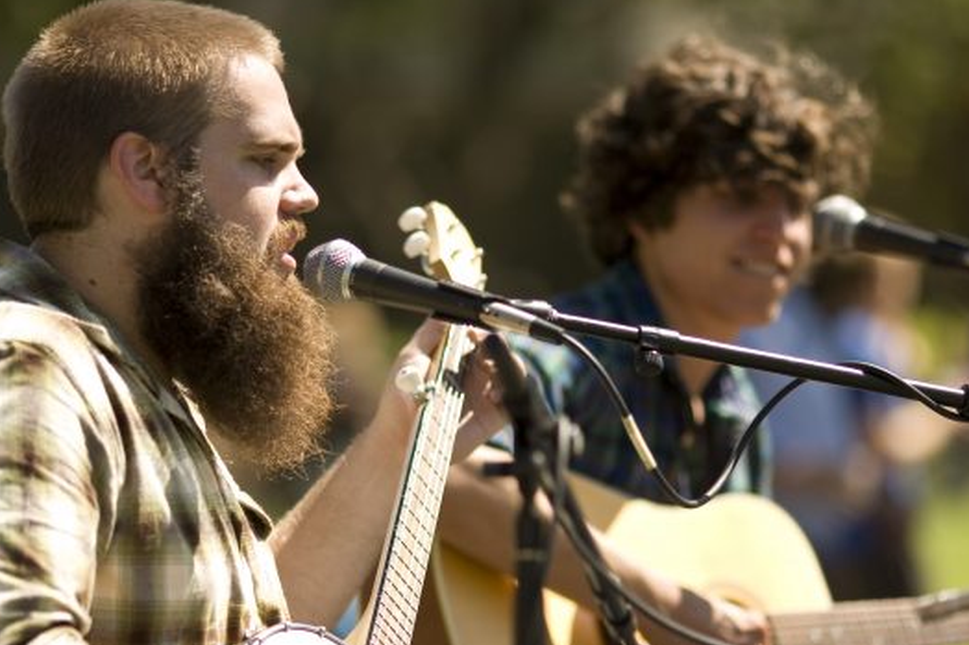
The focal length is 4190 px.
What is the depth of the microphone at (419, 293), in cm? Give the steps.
Edges: (304, 261), (538, 319)
Physical span across the line of sight ≈ 28.3 cm
Apparent span = √((538 - 304)² + (319 - 261)²) = 241 px
Depth = focal length × physical span / apparent span = 4190 × 28.3 / 241 = 492.0 cm
